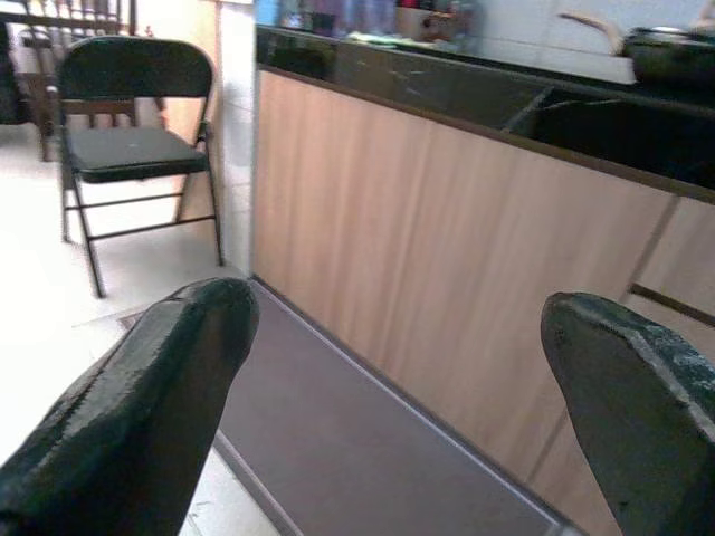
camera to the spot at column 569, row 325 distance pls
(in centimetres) Roughly 9.0 centimetres.
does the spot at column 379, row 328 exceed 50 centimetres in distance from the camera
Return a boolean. True
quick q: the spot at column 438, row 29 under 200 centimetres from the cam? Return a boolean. True
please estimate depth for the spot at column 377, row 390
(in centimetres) Roughly 117.6 centimetres.
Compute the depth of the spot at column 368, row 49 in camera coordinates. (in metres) Roughly 0.992 metres.
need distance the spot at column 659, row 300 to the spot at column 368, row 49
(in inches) Roughly 29.4 inches.
